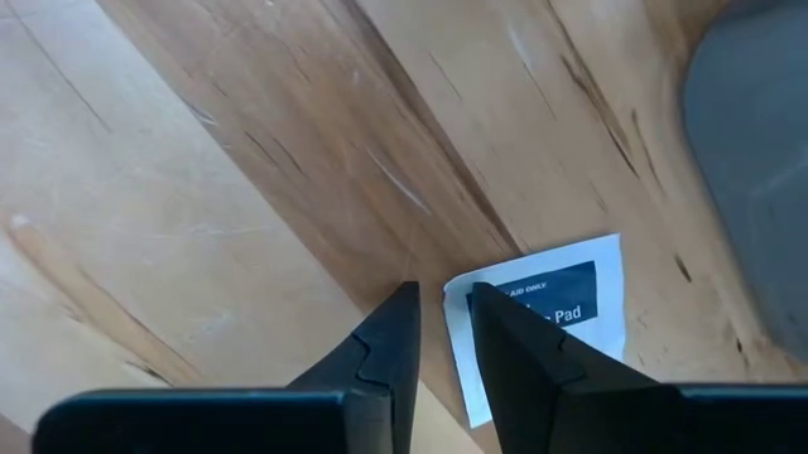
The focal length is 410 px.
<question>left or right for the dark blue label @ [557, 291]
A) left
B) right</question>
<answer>B</answer>
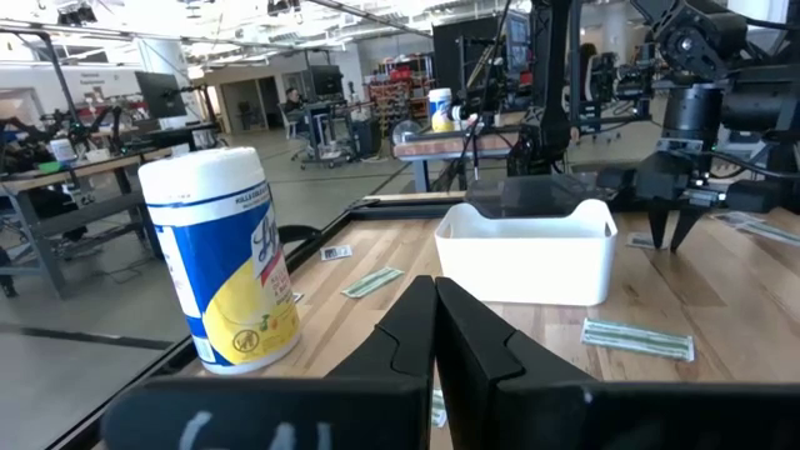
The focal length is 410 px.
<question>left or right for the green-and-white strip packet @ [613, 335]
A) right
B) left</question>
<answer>A</answer>
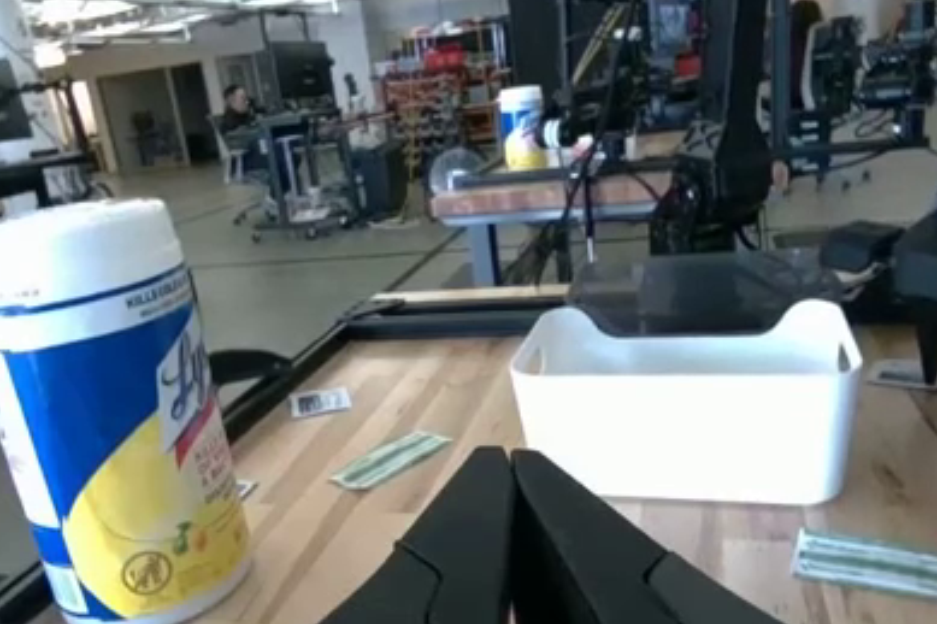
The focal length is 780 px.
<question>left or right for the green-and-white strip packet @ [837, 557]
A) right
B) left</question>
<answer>A</answer>
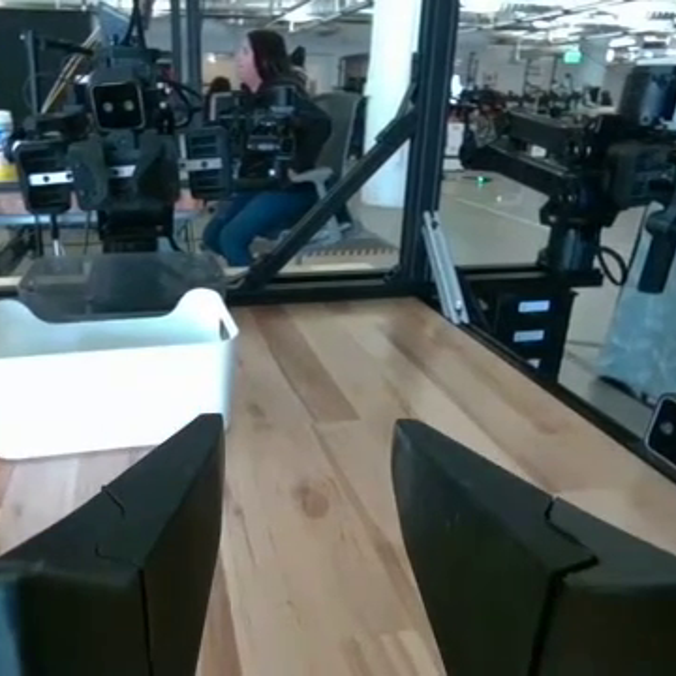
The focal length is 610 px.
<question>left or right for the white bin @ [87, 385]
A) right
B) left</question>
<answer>B</answer>
